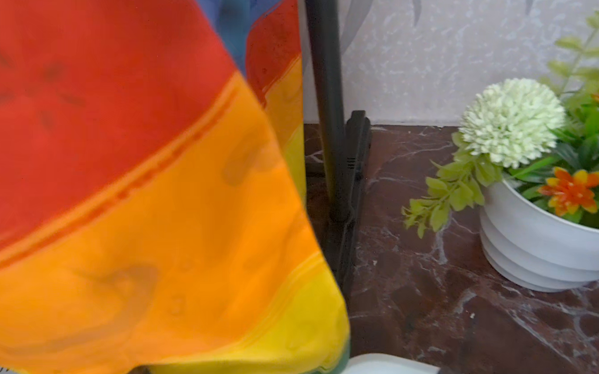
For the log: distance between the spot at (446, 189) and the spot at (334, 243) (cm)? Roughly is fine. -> ~12 cm
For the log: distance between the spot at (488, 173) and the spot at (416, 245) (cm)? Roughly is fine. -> ~13 cm
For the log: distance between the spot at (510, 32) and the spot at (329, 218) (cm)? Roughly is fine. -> ~33 cm
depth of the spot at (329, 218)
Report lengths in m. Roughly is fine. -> ~0.35 m
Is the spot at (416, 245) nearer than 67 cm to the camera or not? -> yep
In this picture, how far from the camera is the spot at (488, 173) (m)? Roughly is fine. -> ~0.24 m
